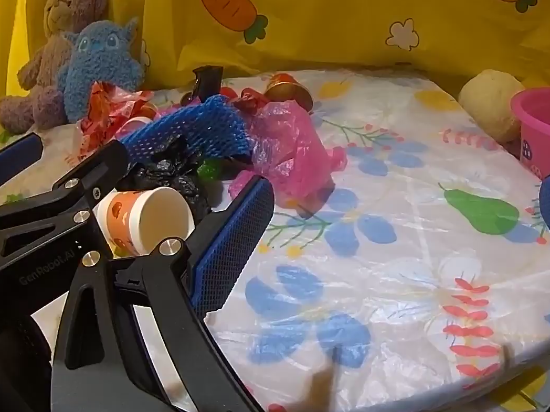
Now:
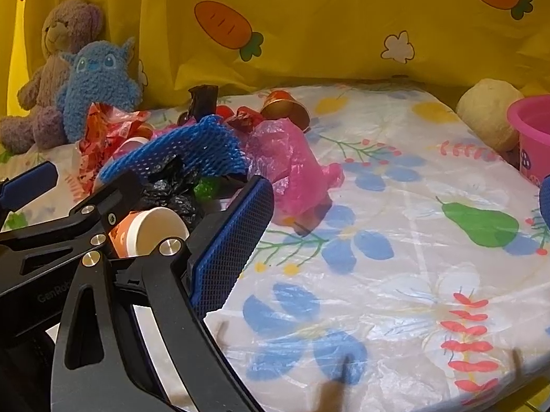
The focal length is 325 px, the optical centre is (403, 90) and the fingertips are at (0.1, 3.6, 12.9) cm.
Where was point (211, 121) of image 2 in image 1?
[217, 101]
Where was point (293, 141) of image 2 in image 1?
[299, 123]
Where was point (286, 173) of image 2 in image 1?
[292, 155]
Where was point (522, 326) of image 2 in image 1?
[522, 312]
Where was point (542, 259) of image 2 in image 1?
[542, 248]
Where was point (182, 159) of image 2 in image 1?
[186, 139]
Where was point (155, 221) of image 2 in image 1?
[158, 202]
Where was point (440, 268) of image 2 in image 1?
[442, 253]
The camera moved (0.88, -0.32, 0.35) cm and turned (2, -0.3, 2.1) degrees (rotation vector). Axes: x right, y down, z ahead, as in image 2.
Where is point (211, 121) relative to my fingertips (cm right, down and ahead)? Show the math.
Match in image 1: (217, 101)
Lens distortion: too large to triangulate
Depth by eye ≈ 27.5 cm
Right of the camera ≈ -18.6 cm
Down from the camera ≈ 3.0 cm
From the fingertips = (right, down, depth) − fingertips = (-18.6, 3.0, 27.5) − (0.1, 3.6, 12.9) = (-18.7, -0.6, 14.6) cm
If I closed now, would that point be between the fingertips? no
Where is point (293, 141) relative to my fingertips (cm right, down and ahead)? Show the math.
Match in image 1: (299, 123)
Lens distortion: small
With the camera's turn undone = (299, 123) rotated by (-2, 0.3, -2.1) degrees = (302, 138)
Parallax in x = 302 − 293 = 9 px, too small to triangulate
Depth by eye ≈ 29.5 cm
Right of the camera ≈ -10.5 cm
Down from the camera ≈ 4.9 cm
From the fingertips = (right, down, depth) − fingertips = (-10.5, 4.9, 29.5) − (0.1, 3.6, 12.9) = (-10.6, 1.3, 16.6) cm
If I closed now, would that point be between the fingertips? no
